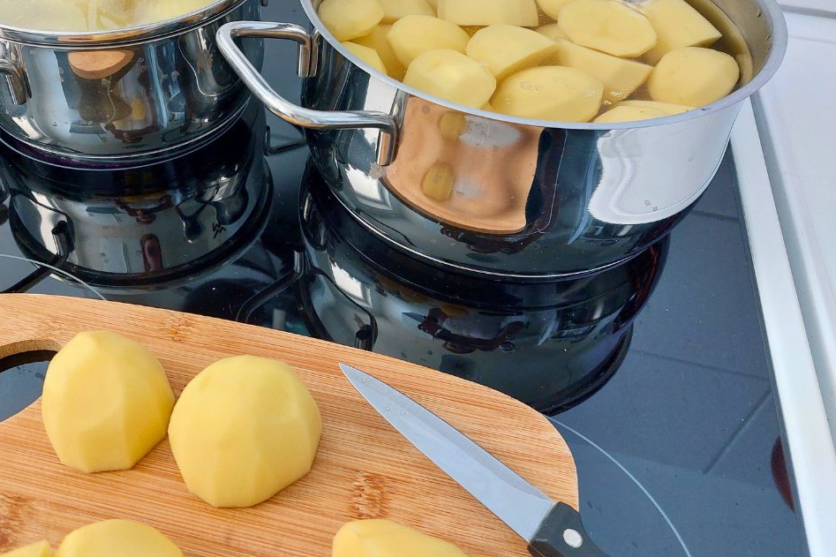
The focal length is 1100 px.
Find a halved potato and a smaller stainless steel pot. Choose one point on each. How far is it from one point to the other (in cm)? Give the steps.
Halved potato: at (549, 94), depth ≈ 51.1 cm
Smaller stainless steel pot: at (111, 63), depth ≈ 52.7 cm
Offset across the image ≈ 20.7 cm
Depth offset = 52.7 − 51.1 = 1.6 cm
Total distance = √(offset across the image² + depth offset²) = √(20.7² + 1.6²) = 20.8 cm
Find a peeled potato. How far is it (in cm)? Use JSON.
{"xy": [244, 431], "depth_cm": 44.4}
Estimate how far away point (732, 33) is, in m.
0.562
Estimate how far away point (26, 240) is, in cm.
58.8
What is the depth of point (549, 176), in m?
0.474
